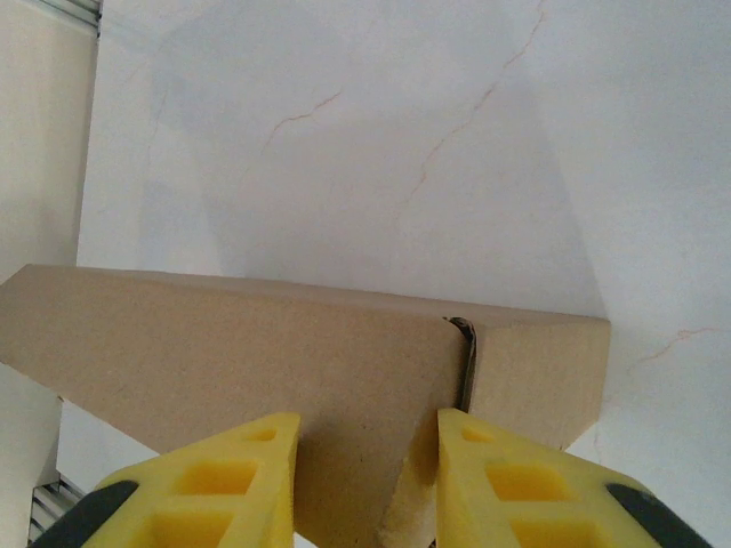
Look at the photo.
Operator: Point [305, 425] or point [631, 409]: which one is nearer the camera?
Robot: point [305, 425]
Operator: Work out how far point [501, 199] is from the camera's viewpoint. (in centimetres)
Robot: about 25.6 cm
Operator: Is point [683, 248] or is point [480, 454] the farther one from the camera?
Robot: point [683, 248]
Operator: What's the range from the camera to point [185, 75], in centimetres?
Robot: about 48.2 cm
Operator: What's the z-distance of point [16, 295] from the camera, in centimetres?
Robot: about 25.8 cm
Operator: distance point [501, 199] and point [305, 425]
(in centimetres)
Robot: about 19.6 cm
